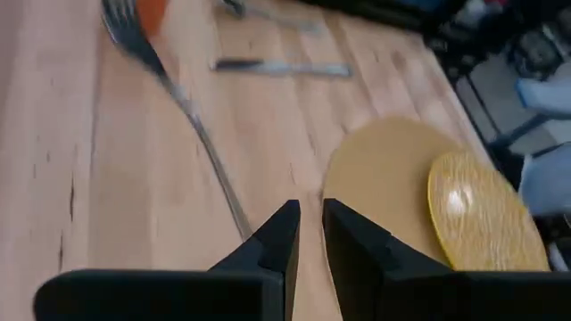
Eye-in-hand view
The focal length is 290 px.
Looking through the camera, the point at column 368, row 61 is about 19in away.
From the lens, the point at column 219, row 60 is about 14in away.
Out of the point at column 333, row 119 and the point at column 111, row 230, the one further from the camera is the point at column 333, row 119.
